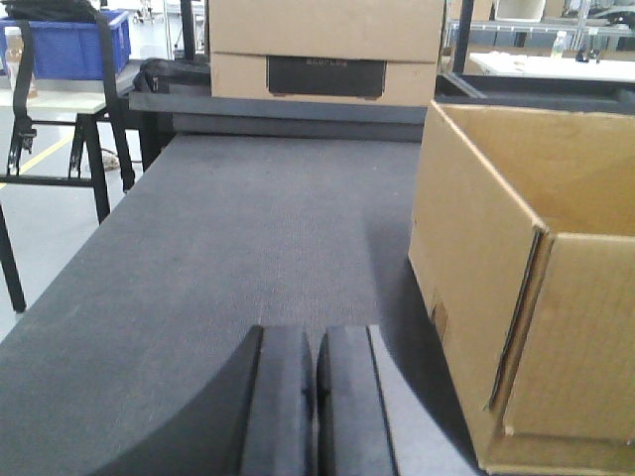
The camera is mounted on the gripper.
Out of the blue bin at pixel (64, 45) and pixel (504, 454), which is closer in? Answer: Pixel (504, 454)
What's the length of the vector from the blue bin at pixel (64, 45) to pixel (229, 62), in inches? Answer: Around 25.1 in
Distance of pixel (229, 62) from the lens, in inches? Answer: Around 37.6 in
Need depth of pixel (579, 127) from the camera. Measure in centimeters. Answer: Around 53.1 cm
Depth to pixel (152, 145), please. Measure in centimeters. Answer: Around 112.0 cm
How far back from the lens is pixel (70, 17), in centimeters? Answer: Around 131.3 cm
